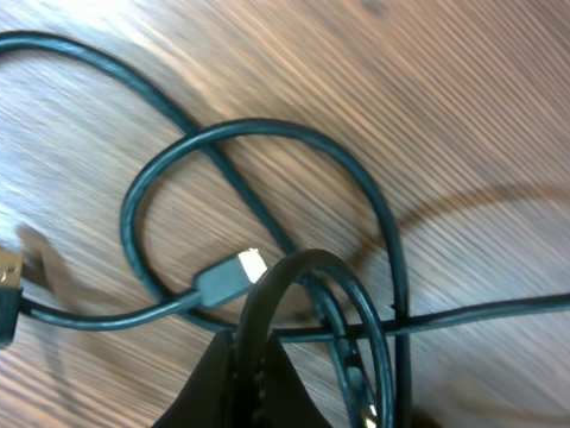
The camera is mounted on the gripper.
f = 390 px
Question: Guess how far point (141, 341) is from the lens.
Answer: About 0.153 meters

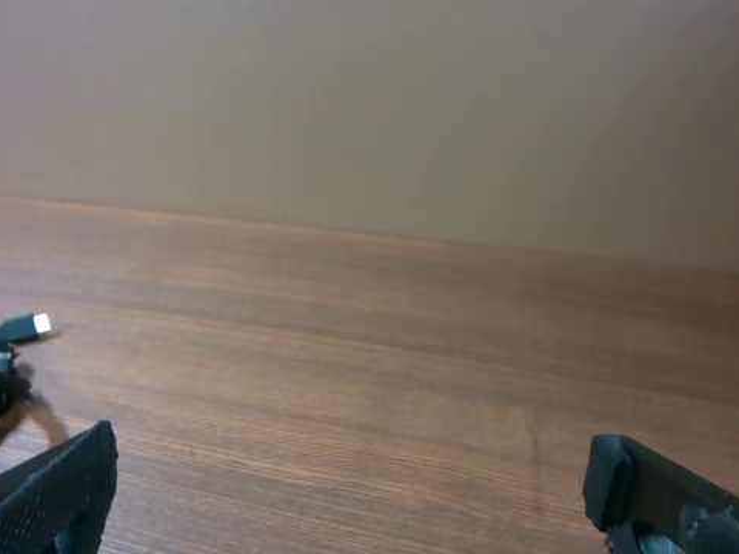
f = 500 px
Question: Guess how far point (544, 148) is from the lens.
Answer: About 0.553 meters

